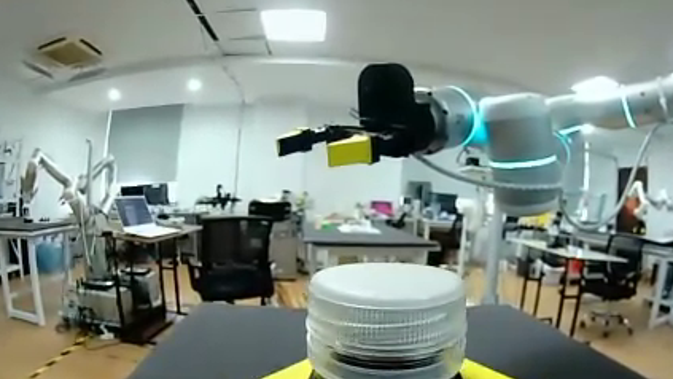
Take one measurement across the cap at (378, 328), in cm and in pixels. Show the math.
Actual size ≈ 4.5 cm
Opposite edges: (306, 328), (466, 328)
Size in pixels = 466 - 306 = 160 px
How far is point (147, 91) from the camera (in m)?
2.88
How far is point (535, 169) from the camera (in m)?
0.41
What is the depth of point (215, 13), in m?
1.89
